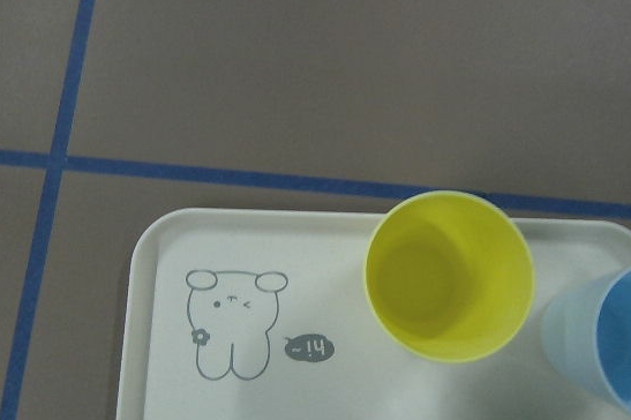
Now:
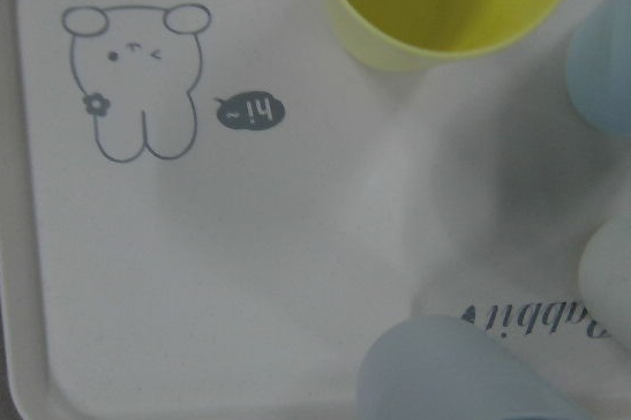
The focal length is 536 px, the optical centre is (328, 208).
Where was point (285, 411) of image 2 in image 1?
out of view
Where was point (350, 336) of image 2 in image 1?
out of view
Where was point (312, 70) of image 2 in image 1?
[355, 321]
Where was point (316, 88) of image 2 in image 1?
[358, 334]
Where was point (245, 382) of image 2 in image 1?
out of view
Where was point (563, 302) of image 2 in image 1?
out of view
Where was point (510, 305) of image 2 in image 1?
out of view
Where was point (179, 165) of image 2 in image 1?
[254, 386]
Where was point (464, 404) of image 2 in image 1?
out of view
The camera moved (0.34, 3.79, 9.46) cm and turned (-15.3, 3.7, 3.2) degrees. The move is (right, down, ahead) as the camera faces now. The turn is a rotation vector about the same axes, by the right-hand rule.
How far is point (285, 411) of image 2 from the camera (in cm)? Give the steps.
Same point in image 1: out of view, so can't triangulate
Depth by eye ≈ 23.3 cm
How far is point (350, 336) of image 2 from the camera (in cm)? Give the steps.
Same point in image 1: out of view, so can't triangulate
Depth by eye ≈ 23.3 cm
